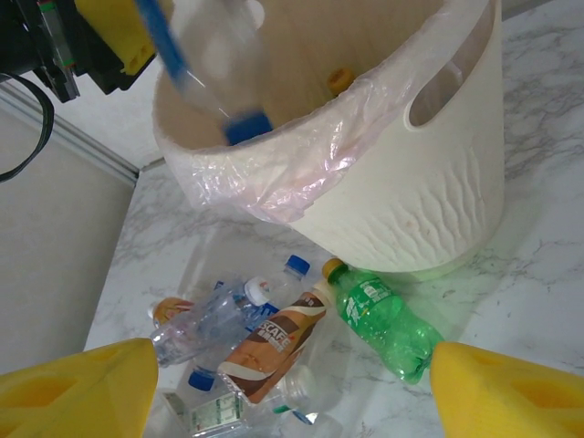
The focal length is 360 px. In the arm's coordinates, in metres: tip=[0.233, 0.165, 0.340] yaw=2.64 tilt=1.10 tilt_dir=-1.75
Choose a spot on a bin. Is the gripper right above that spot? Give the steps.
Bin: at (438, 182)
Spot straight below the gripper: (485, 429)
Offset right in the picture ≈ 0.033 m (measured in the arm's xy plane; from this camera angle, the point appears left of the landing spot)
Offset up in the picture ≈ 0.142 m
Picture right, in the arm's axes = (cos(yaw), sin(yaw)) = (cos(2.64), sin(2.64)) = (-0.877, 0.481)
Picture up, in the arm's axes = (-sin(yaw), cos(yaw)) = (-0.481, -0.877)
Move = offset right * picture right + offset up * picture up = 0.033 * (-0.877, 0.481) + 0.142 * (-0.481, -0.877) = (-0.097, -0.109) m
Target = tip + move = (0.233, 0.165) + (-0.097, -0.109) = (0.136, 0.056) m
Length of the move = sqrt((-0.097)^2 + (-0.109)^2) = 0.146 m
Lined up (within 0.02 m)? 0.146 >= 0.02, so no
